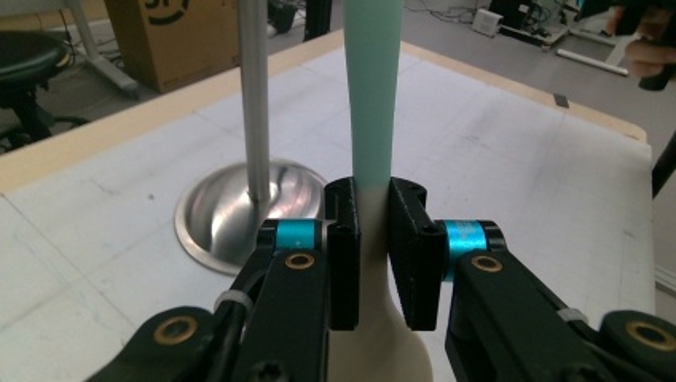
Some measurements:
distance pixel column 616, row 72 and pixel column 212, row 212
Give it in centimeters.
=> 335.0
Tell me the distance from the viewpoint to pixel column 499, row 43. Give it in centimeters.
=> 281.3
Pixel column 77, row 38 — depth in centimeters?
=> 188.1
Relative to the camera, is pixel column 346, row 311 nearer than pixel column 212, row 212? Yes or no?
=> yes
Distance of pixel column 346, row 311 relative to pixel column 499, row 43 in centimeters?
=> 327.9
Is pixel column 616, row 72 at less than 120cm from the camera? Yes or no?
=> no
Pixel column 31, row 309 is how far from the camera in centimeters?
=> 23.1
